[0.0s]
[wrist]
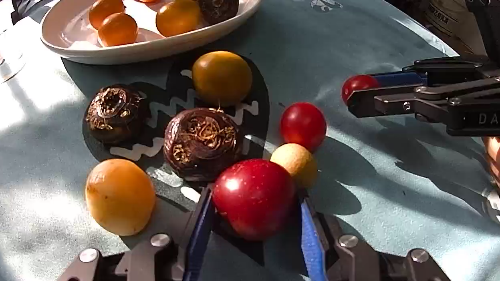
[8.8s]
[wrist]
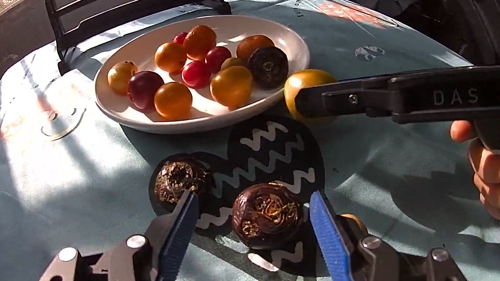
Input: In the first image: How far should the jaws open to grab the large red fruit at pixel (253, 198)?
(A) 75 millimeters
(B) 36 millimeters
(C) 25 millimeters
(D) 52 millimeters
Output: B
